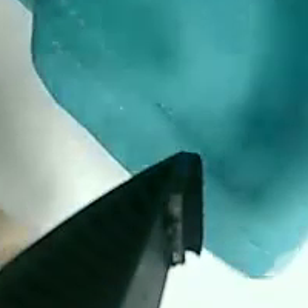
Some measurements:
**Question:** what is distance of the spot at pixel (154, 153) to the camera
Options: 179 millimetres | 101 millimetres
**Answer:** 179 millimetres

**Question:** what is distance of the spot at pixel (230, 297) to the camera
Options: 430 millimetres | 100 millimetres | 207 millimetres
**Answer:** 207 millimetres

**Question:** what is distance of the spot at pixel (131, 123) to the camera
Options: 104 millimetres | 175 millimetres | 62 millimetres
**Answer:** 175 millimetres

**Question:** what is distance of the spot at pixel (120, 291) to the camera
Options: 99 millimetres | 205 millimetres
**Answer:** 99 millimetres

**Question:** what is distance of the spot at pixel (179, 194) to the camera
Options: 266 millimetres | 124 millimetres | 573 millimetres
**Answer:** 124 millimetres

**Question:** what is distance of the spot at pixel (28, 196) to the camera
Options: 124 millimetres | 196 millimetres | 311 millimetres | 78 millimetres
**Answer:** 196 millimetres

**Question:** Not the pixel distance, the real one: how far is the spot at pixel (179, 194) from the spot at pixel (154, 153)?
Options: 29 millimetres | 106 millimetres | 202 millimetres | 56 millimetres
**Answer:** 56 millimetres

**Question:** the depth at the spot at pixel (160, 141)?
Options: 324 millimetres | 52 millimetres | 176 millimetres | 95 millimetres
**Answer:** 176 millimetres

